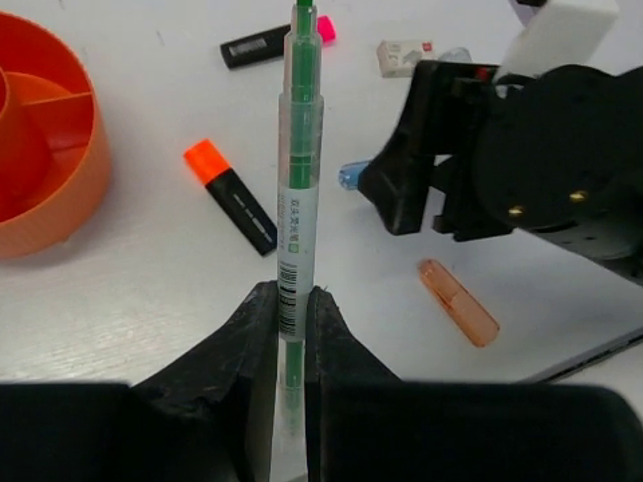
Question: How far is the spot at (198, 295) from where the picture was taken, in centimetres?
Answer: 40.5 centimetres

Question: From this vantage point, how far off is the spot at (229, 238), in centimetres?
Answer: 42.3 centimetres

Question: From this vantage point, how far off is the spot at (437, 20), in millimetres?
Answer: 532 millimetres

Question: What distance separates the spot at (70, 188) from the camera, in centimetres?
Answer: 31.8 centimetres

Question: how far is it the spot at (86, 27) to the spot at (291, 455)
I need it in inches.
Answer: 19.0 inches

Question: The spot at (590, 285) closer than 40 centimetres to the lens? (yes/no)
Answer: No

